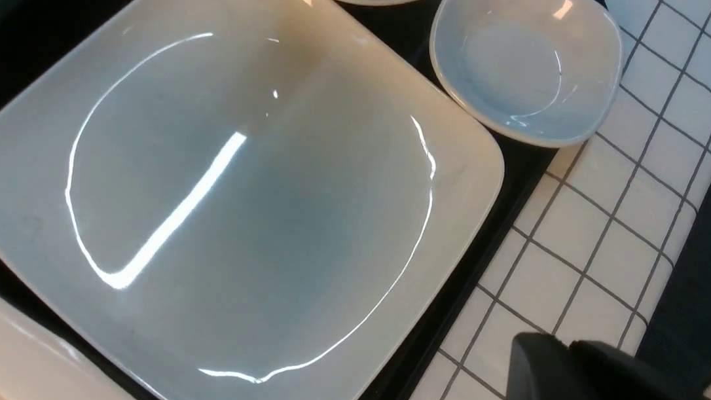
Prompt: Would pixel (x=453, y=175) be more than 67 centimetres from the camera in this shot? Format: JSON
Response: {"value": false}

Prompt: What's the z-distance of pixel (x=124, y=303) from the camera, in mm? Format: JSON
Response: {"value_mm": 302}

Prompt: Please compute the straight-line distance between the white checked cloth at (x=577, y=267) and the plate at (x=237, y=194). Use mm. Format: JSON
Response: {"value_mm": 216}

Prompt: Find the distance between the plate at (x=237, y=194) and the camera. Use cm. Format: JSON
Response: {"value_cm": 33.5}

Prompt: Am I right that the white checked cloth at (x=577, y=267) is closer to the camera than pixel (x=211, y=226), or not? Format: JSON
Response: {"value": false}

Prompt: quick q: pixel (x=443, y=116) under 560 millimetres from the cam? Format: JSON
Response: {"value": true}

